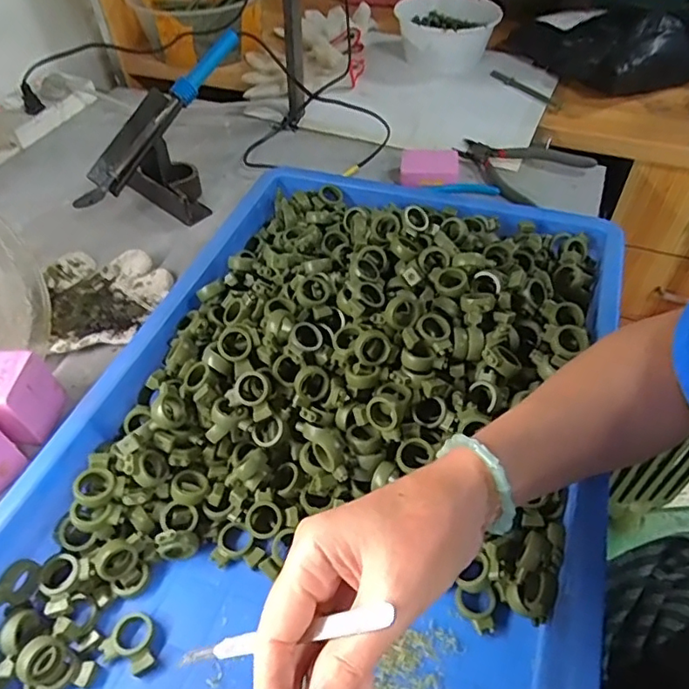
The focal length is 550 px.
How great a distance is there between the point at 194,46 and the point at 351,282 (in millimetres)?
688

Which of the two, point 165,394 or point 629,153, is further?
point 629,153

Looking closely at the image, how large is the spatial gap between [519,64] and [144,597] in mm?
953

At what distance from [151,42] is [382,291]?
0.78 m

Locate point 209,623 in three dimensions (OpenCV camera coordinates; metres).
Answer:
(-0.091, 0.189, 0.376)

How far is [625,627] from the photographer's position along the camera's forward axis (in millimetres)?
431

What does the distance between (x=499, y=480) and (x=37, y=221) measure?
678 mm

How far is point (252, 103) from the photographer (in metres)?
0.88

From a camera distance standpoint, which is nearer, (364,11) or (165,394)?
(165,394)

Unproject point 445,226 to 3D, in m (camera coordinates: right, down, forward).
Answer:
(0.095, -0.111, 0.518)

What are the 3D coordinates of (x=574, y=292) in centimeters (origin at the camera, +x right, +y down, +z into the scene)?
(20.3, -4.6, 48.4)

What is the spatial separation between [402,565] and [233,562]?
202 mm

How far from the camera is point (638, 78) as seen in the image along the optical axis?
0.81m

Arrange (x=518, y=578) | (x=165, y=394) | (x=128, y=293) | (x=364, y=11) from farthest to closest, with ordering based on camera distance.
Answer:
(x=364, y=11)
(x=128, y=293)
(x=165, y=394)
(x=518, y=578)

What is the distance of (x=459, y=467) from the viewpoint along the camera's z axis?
27.2 cm

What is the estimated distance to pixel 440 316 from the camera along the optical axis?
0.43m

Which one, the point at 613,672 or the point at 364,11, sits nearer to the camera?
the point at 613,672

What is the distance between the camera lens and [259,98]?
878mm

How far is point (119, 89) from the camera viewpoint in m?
1.02

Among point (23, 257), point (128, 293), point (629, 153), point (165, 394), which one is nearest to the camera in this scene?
point (165, 394)

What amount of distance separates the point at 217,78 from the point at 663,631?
963 millimetres

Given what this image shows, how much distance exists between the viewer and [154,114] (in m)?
0.66

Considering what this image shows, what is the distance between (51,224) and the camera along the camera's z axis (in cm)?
70.4
